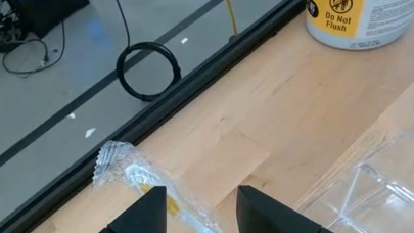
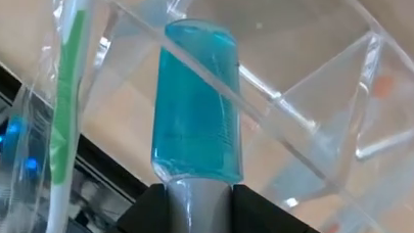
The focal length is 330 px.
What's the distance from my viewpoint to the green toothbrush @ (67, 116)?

about 0.112 meters

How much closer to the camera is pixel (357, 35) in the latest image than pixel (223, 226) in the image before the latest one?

0.149 meters

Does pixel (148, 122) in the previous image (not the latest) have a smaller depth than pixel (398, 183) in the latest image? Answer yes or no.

no

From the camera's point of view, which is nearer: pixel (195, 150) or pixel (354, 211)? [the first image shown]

pixel (354, 211)

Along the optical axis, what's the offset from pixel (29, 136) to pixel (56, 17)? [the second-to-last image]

about 0.561 meters

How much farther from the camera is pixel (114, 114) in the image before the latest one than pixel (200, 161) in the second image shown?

1.470 meters

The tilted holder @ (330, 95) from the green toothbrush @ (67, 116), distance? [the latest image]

about 0.113 meters

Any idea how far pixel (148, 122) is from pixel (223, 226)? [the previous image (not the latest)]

about 0.135 meters

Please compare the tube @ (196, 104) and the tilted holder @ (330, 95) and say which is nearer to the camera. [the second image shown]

the tube

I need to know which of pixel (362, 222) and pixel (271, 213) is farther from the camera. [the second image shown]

pixel (362, 222)

